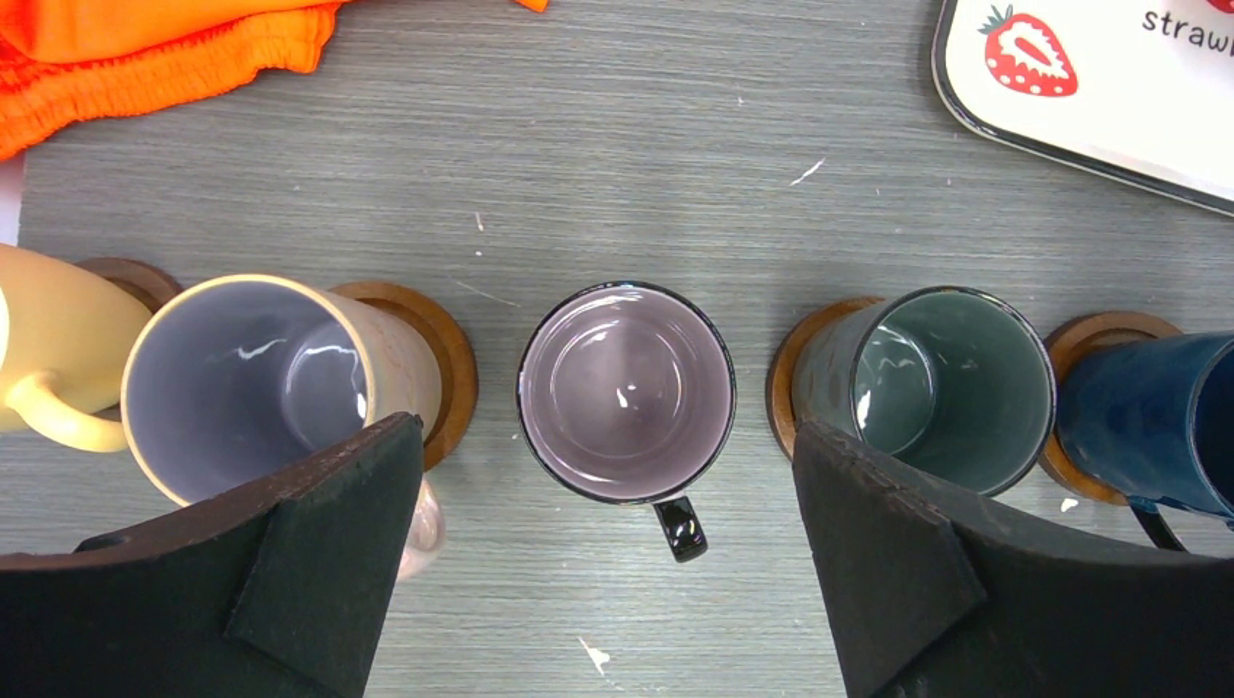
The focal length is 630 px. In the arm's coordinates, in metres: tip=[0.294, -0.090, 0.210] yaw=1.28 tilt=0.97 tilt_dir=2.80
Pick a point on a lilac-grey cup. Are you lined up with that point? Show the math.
Lilac-grey cup: pixel (627, 388)
Where the gripper would land if it went straight down: (586, 419)
Offset right in the picture: about 0.022 m
Offset up in the picture: about 0.016 m
Picture right, in the arm's axes = (cos(yaw), sin(yaw)) = (cos(1.28), sin(1.28)) = (0.287, 0.958)
Picture up, in the arm's axes = (-sin(yaw), cos(yaw)) = (-0.958, 0.287)
Move = offset right * picture right + offset up * picture up = 0.022 * (0.287, 0.958) + 0.016 * (-0.958, 0.287) = (-0.009, 0.026) m
New position = tip + move = (0.294, -0.090) + (-0.009, 0.026) = (0.285, -0.064) m
Length of the move = sqrt((-0.009)^2 + 0.026^2) = 0.028 m
Lined up (within 0.02 m)? 0.028 >= 0.02, so no
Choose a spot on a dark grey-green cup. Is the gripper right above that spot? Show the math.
Dark grey-green cup: pixel (923, 374)
Where the gripper would land if it went straight down: (586, 419)
Offset right in the picture: about 0.186 m
Offset up in the picture: about 0.024 m
Picture right, in the arm's axes = (cos(yaw), sin(yaw)) = (cos(1.28), sin(1.28)) = (0.287, 0.958)
Picture up, in the arm's axes = (-sin(yaw), cos(yaw)) = (-0.958, 0.287)
Move = offset right * picture right + offset up * picture up = 0.186 * (0.287, 0.958) + 0.024 * (-0.958, 0.287) = (0.030, 0.185) m
New position = tip + move = (0.294, -0.090) + (0.030, 0.185) = (0.324, 0.095) m
Length of the move = sqrt(0.030^2 + 0.185^2) = 0.187 m
Lined up (within 0.02 m)? 0.187 >= 0.02, so no
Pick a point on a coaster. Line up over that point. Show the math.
Coaster: pixel (438, 335)
Where the gripper would land if it went straight down: (586, 419)
Offset right in the picture: about -0.077 m
Offset up in the picture: about 0.044 m
Picture right, in the arm's axes = (cos(yaw), sin(yaw)) = (cos(1.28), sin(1.28)) = (0.287, 0.958)
Picture up, in the arm's axes = (-sin(yaw), cos(yaw)) = (-0.958, 0.287)
Move = offset right * picture right + offset up * picture up = -0.077 * (0.287, 0.958) + 0.044 * (-0.958, 0.287) = (-0.064, -0.061) m
New position = tip + move = (0.294, -0.090) + (-0.064, -0.061) = (0.230, -0.151) m
Length of the move = sqrt((-0.064)^2 + (-0.061)^2) = 0.088 m
Lined up before moving (within 0.02 m)? 0.088 >= 0.02, so no
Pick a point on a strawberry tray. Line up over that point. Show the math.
Strawberry tray: pixel (1090, 80)
Where the gripper would land if it went straight down: (586, 419)
Offset right in the picture: about 0.293 m
Offset up in the picture: about 0.197 m
Picture right, in the arm's axes = (cos(yaw), sin(yaw)) = (cos(1.28), sin(1.28)) = (0.287, 0.958)
Picture up, in the arm's axes = (-sin(yaw), cos(yaw)) = (-0.958, 0.287)
Move = offset right * picture right + offset up * picture up = 0.293 * (0.287, 0.958) + 0.197 * (-0.958, 0.287) = (-0.105, 0.337) m
New position = tip + move = (0.294, -0.090) + (-0.105, 0.337) = (0.189, 0.247) m
Length of the move = sqrt((-0.105)^2 + 0.337^2) = 0.353 m
Lined up before moving (within 0.02 m)? 0.353 >= 0.02, so no
